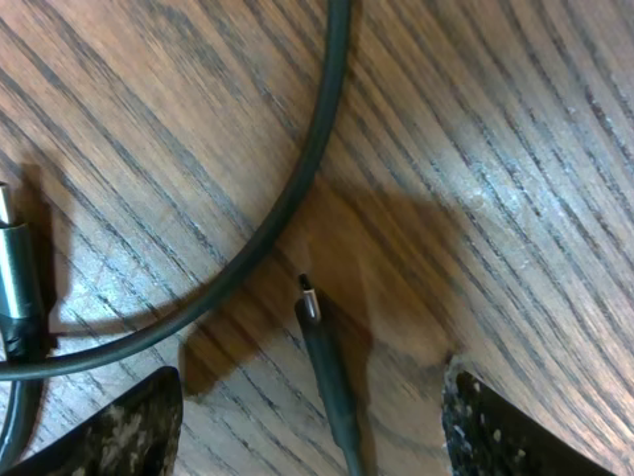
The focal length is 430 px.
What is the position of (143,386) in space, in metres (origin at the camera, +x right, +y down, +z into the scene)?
(-0.032, 0.028, 0.080)

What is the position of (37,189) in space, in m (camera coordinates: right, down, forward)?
(-0.057, -0.010, 0.086)

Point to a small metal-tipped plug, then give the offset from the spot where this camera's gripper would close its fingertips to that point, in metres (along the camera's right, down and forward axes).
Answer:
(308, 303), offset (-0.001, -0.020, -0.006)

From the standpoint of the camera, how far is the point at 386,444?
4.01 inches

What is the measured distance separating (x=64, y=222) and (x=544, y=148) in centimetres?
9.6

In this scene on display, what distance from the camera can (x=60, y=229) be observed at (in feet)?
0.290

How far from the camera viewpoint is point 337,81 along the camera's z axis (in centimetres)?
7.7

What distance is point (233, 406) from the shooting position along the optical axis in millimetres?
100

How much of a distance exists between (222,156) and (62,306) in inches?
1.96

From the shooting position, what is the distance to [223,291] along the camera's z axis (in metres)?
0.090

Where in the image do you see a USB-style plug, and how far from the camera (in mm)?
(4, 258), 81 mm

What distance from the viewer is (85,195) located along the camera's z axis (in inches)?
3.40

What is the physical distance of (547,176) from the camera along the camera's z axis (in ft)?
0.267

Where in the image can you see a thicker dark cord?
(289, 213)

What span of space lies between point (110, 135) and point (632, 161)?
0.326 feet

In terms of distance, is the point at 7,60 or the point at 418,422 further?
the point at 418,422

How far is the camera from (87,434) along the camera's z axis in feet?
0.206

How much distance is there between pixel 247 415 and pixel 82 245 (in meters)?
0.053
